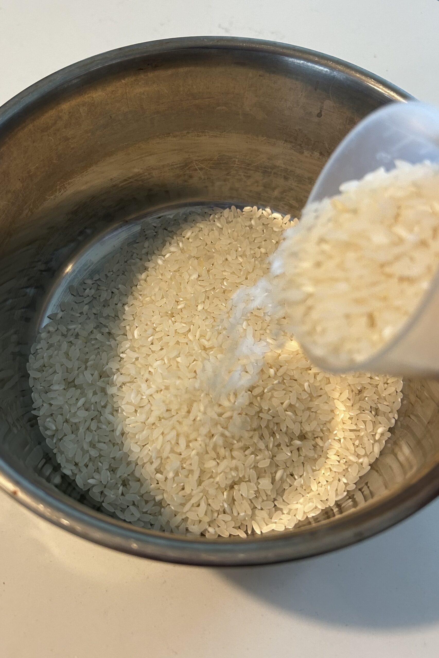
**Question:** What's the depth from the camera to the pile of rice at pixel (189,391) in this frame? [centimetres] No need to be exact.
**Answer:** 28 centimetres.

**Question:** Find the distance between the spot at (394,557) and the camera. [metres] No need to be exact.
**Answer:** 0.25 metres.

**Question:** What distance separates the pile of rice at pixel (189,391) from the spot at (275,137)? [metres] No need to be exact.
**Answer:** 0.13 metres.

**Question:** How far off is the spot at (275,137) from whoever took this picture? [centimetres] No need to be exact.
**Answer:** 31 centimetres.

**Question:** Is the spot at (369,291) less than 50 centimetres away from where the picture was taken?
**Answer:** Yes.

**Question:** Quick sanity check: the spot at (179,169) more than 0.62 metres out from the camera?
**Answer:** No.

